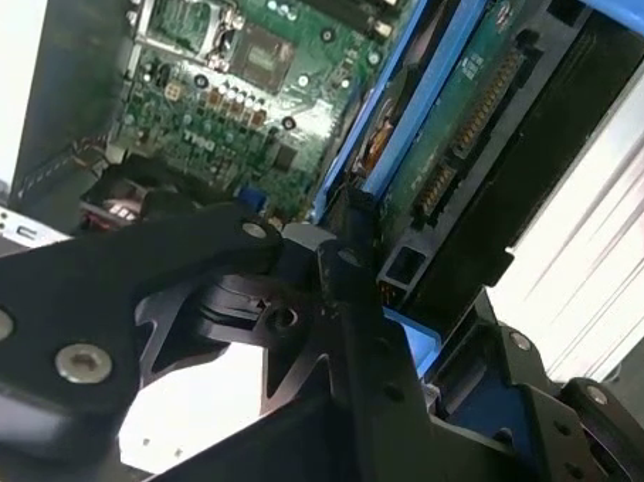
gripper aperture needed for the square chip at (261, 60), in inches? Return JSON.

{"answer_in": 1.6}

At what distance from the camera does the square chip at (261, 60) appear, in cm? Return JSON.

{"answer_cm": 43.1}

